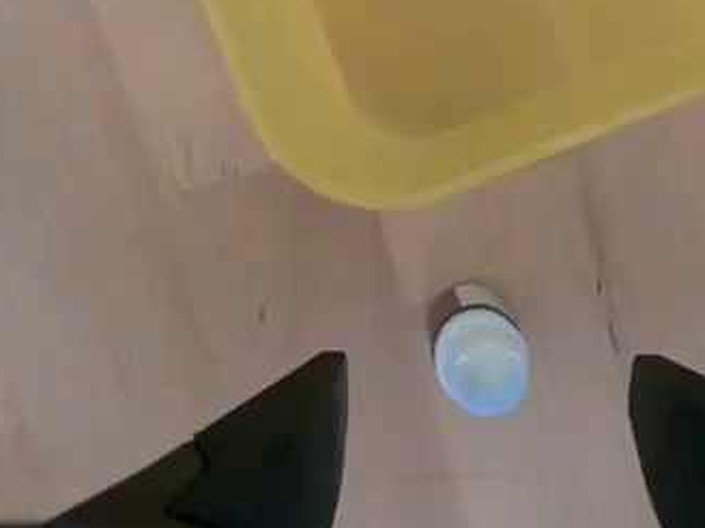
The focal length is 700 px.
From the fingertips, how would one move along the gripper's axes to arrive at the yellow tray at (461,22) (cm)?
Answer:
left: 0.4, up: 5.2 and forward: 6.4
